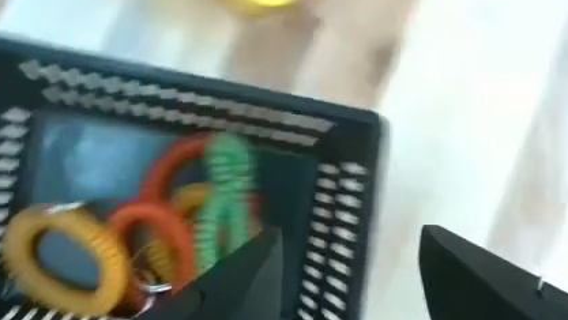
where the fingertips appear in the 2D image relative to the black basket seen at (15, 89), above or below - Below.
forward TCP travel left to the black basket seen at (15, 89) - 72 millimeters.
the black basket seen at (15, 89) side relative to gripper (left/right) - Left.
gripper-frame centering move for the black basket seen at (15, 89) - Left by 127 millimeters, then up by 27 millimeters.
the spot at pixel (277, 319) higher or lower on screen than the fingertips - Lower.
